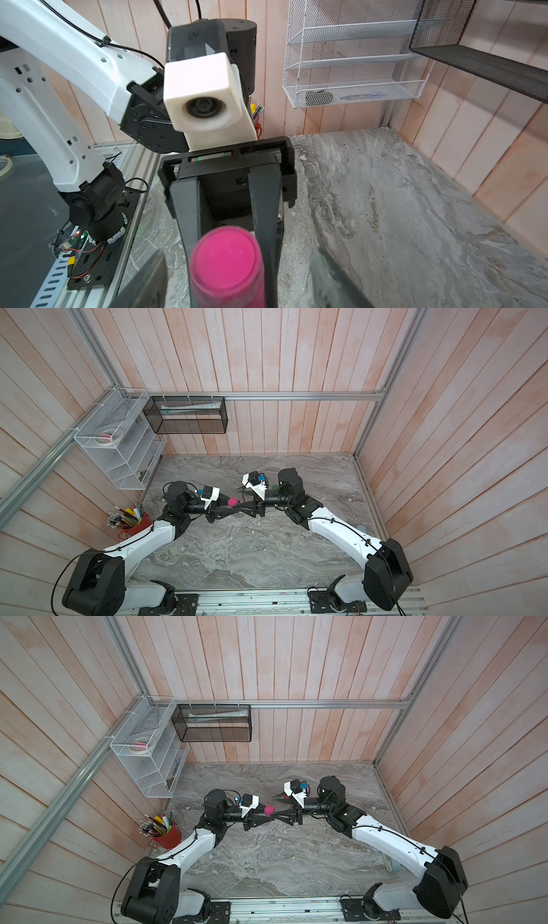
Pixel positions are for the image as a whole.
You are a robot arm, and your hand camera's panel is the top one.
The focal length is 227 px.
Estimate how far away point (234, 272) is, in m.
0.087
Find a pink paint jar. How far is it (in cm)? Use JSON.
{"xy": [226, 263], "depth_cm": 9.0}
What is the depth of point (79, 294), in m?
0.375
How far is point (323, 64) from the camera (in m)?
0.559
